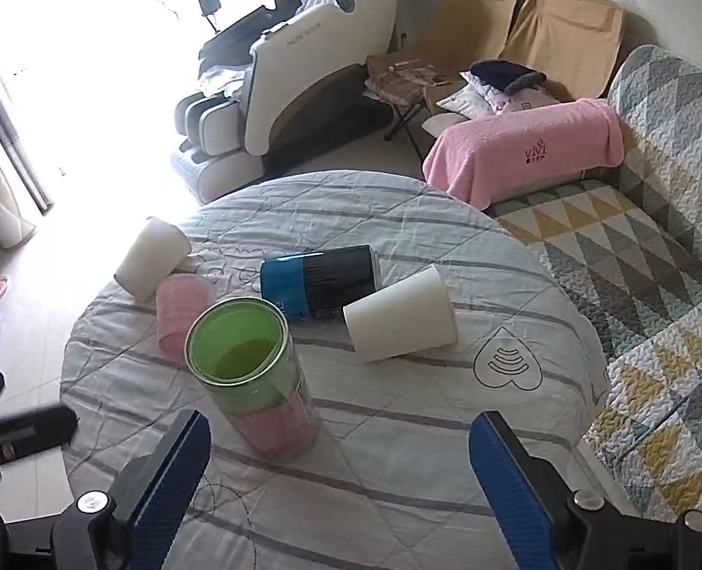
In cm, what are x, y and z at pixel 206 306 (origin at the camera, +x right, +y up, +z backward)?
(-14.3, -2.0, -39.9)

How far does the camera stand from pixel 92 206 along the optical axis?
2135mm

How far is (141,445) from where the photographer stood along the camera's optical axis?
0.34 metres

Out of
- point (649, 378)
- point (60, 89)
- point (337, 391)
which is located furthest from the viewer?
point (60, 89)

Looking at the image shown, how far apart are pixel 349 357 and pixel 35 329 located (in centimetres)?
179.2

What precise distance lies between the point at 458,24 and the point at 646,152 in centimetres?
121.9

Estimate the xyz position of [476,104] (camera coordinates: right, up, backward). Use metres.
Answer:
(0.443, 0.643, -1.352)

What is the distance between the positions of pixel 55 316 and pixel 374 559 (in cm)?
183.9

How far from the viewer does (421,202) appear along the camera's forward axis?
531 mm

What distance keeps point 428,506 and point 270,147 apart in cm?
180.4

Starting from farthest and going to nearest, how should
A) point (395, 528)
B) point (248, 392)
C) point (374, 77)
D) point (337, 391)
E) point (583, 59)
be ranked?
point (374, 77), point (583, 59), point (337, 391), point (395, 528), point (248, 392)

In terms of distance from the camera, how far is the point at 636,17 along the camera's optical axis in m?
0.94

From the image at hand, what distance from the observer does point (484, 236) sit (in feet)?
1.55

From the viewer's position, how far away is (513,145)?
941mm

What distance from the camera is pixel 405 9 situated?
2.23 meters

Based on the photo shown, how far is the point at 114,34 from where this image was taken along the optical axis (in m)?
2.08

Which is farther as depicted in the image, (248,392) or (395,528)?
(395,528)

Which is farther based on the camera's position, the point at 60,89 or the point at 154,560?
the point at 60,89

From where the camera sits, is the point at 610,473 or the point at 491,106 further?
the point at 491,106

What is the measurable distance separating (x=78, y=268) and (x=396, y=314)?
1955 mm

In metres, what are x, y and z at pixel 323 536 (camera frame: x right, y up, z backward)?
(-0.019, -0.185, -0.271)

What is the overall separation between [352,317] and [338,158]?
71.30 inches

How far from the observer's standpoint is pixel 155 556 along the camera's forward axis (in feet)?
0.24
